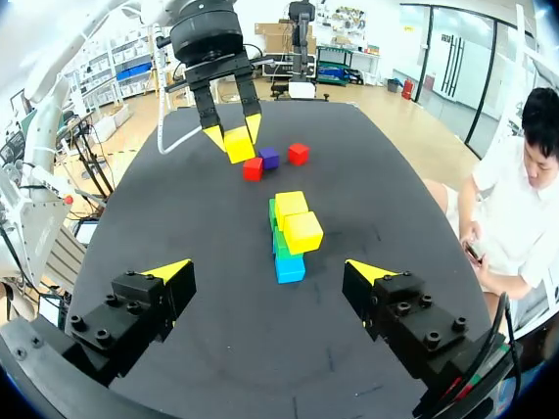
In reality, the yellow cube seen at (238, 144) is 3.0 centimeters wide.
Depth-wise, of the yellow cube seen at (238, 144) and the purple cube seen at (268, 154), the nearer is the yellow cube.
